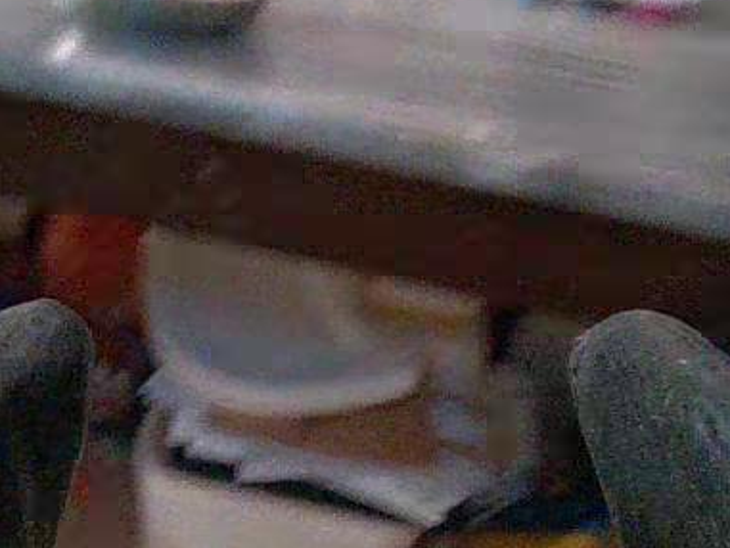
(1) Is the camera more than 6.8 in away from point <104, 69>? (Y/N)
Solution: Y
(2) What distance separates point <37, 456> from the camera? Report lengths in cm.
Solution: 7.7 cm
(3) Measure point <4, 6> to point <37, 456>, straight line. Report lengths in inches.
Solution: 14.7 in
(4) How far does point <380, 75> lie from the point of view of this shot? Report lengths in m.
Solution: 0.415 m
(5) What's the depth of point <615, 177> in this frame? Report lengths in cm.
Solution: 36.5 cm
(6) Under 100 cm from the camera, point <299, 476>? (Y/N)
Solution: Y
